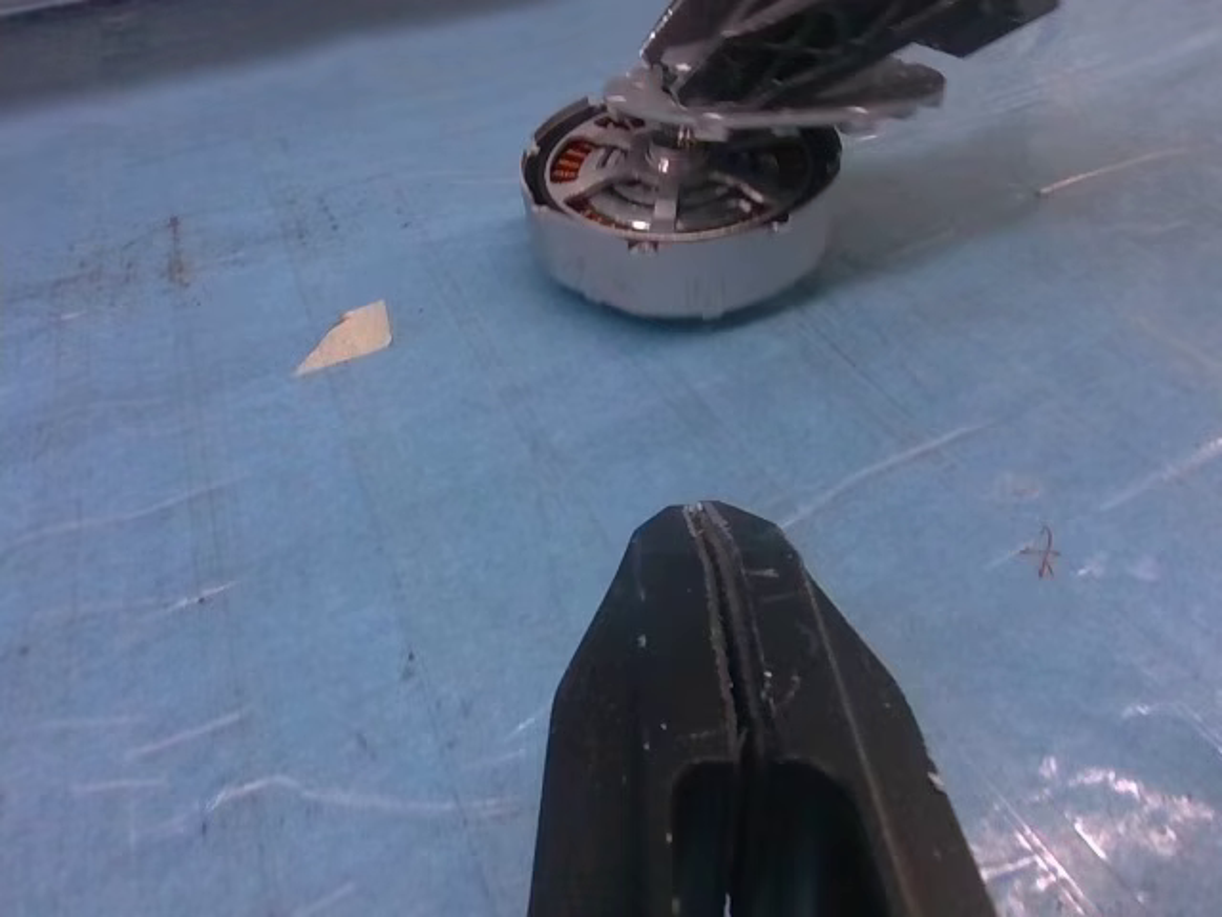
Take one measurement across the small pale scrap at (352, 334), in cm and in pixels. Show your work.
Real span ~ 2.5 cm
Edges: (310, 351), (390, 320)
Span in pixels = sqrt((390 - 310)**2 + (351 - 320)**2) = 86 px
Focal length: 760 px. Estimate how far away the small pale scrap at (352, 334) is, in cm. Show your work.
Distance = focal length * real span / span in pixels = 760 * 2.5 / 86 = 22.1 cm
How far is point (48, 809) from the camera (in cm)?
13.2
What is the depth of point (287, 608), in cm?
15.7
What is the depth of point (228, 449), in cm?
19.5
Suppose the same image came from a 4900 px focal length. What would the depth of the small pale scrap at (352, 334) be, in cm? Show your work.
Distance = focal length * real span / span in pixels = 4900 * 2.5 / 86 = 142.4 cm
